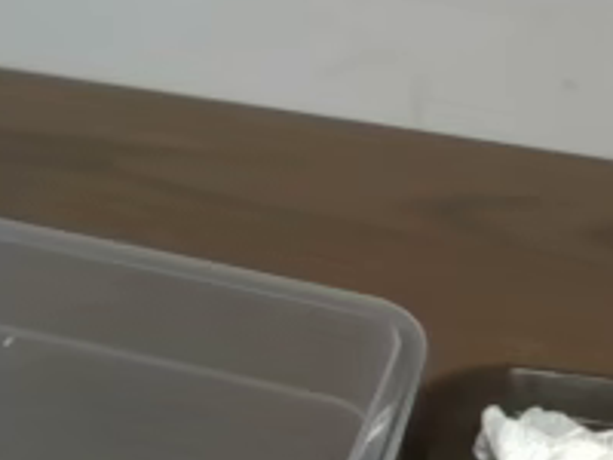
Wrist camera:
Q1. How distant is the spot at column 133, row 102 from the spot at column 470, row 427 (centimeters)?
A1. About 34.8 centimeters apart.

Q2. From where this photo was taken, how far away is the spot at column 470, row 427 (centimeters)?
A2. Roughly 36.4 centimeters.

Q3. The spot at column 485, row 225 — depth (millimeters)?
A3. Maybe 518 millimeters.

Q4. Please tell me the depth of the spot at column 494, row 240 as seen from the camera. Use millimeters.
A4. Somewhere near 505 millimeters.

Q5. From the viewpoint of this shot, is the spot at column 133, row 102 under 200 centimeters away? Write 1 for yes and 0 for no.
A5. 1

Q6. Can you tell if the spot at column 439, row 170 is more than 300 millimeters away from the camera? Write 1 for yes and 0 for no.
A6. 1

